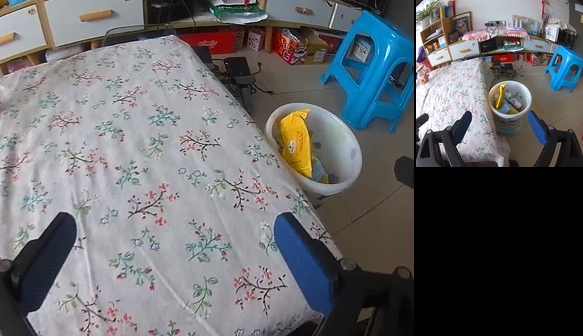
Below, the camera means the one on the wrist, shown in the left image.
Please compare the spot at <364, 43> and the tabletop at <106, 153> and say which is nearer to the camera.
tabletop at <106, 153>
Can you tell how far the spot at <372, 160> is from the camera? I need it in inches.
31.3
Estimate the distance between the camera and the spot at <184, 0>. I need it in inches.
29.6
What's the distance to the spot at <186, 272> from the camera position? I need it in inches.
8.8
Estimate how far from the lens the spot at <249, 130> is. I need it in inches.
13.7
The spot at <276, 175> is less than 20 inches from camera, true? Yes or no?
Yes
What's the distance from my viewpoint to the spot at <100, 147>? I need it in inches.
11.8
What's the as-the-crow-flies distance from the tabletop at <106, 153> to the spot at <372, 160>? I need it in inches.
37.7
